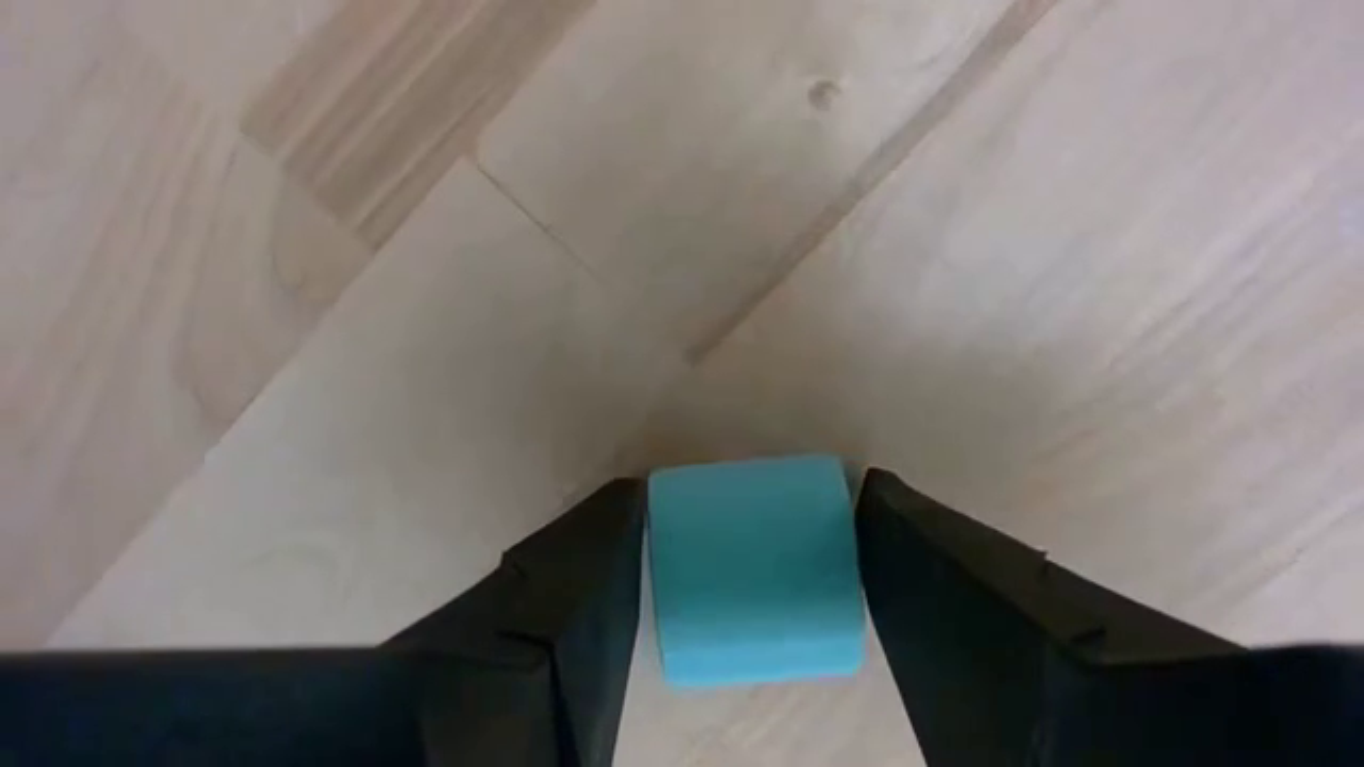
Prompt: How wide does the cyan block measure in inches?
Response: 1.1

